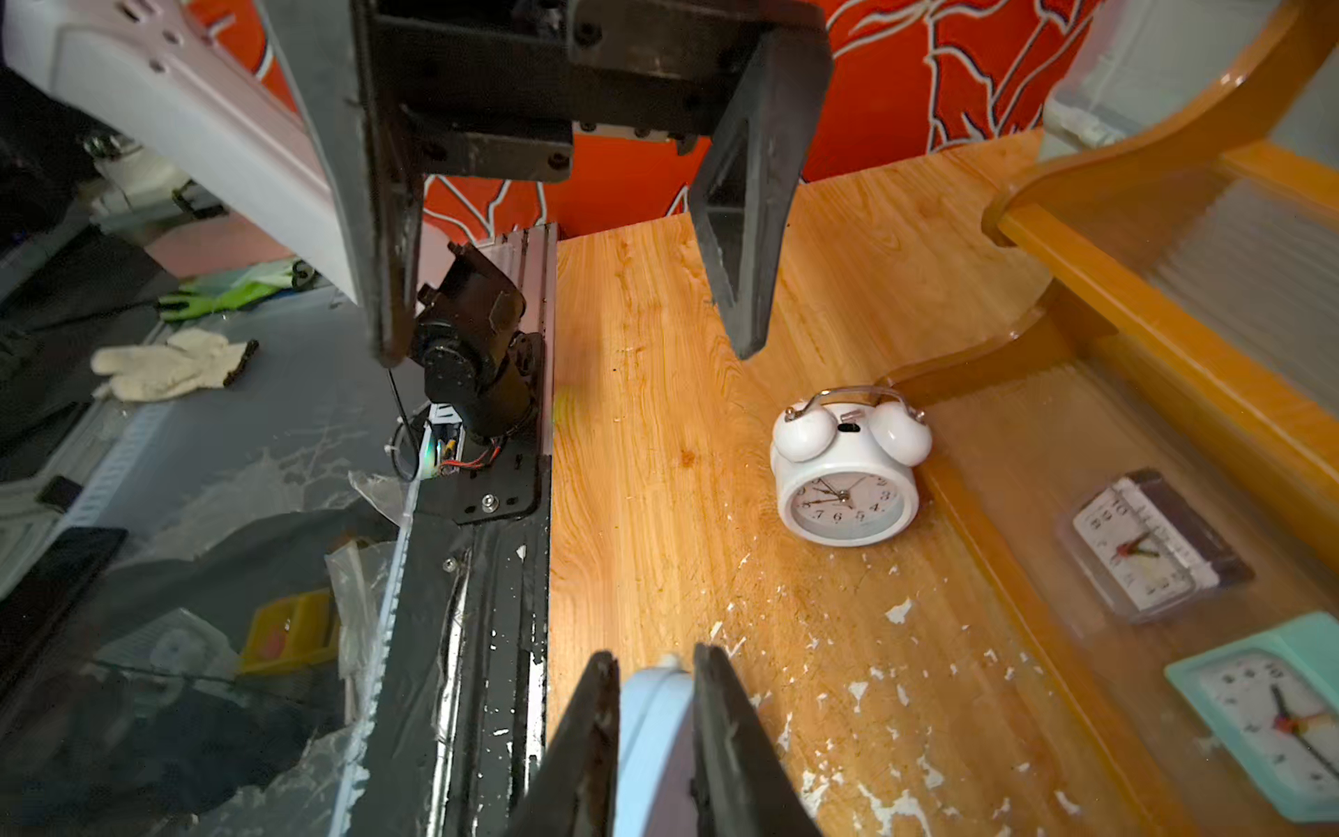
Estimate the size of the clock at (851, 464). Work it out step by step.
Physical size: about 9.9 cm
Edges: (851, 387), (851, 545)
Size in the image = 545 - 387 = 158 px
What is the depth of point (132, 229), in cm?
92.5
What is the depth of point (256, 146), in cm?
24.3
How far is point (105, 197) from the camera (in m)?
0.920
